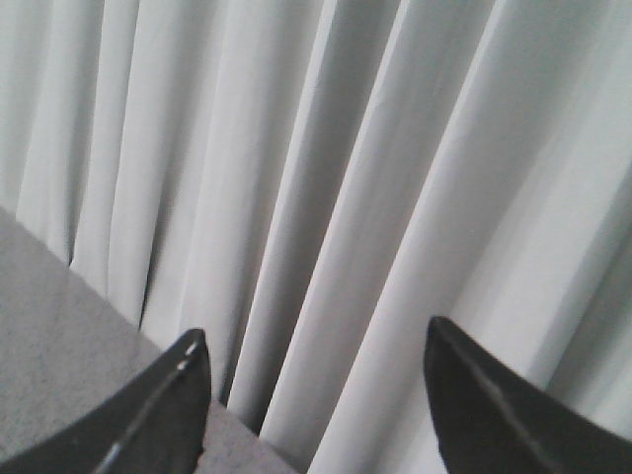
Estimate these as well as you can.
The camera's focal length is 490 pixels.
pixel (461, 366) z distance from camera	8.8 cm
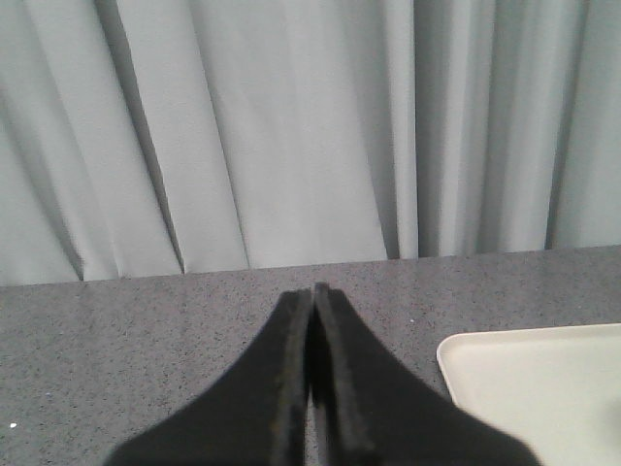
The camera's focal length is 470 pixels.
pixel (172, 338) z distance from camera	52.3 cm
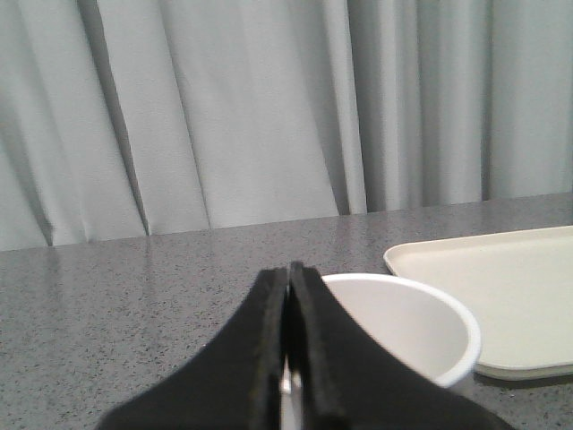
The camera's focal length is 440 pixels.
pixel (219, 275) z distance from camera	47.1 cm
